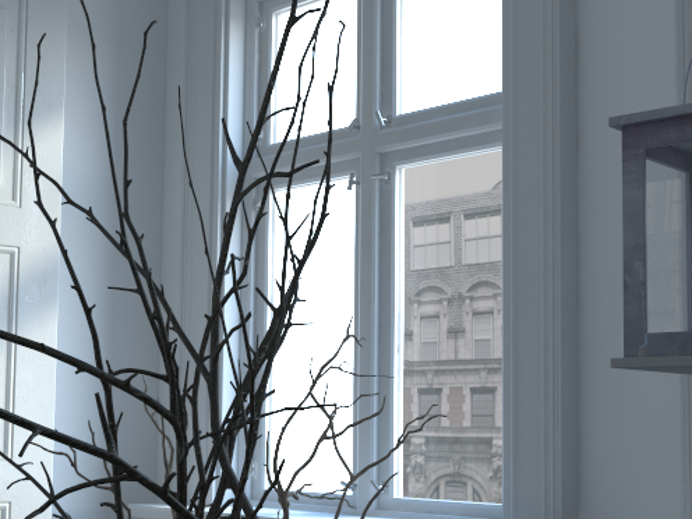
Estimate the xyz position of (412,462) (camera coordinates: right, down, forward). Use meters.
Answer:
(0.18, 0.54, 3.30)

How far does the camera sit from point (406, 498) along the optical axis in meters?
3.27

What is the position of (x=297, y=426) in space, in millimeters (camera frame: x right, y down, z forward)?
(-142, 491, 3622)

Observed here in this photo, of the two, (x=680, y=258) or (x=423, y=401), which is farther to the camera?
(x=423, y=401)

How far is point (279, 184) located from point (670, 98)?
4.41ft

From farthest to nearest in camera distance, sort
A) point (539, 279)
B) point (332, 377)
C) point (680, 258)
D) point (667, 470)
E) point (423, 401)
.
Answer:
point (332, 377) → point (423, 401) → point (539, 279) → point (667, 470) → point (680, 258)

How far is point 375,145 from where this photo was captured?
3.45 meters

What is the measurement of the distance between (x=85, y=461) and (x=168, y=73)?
130 centimetres

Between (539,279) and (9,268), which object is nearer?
(539,279)

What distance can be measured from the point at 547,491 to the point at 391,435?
62 centimetres

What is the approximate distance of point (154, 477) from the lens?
3941 millimetres

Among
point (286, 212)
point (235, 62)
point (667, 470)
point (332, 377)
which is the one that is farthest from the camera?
point (235, 62)

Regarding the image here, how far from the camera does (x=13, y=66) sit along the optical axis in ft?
11.7

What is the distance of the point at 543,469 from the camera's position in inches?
111

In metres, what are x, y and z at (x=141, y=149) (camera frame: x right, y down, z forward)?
(-0.66, -0.35, 4.02)

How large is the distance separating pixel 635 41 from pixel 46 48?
1712 mm

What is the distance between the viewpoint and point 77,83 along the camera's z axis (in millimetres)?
3870

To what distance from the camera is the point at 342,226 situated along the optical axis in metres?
3.58

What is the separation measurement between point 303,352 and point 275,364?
13 cm

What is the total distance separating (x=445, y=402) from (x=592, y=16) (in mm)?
1038

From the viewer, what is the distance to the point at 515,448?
289 cm

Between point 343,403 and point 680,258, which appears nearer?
point 680,258

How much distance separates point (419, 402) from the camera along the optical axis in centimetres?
330
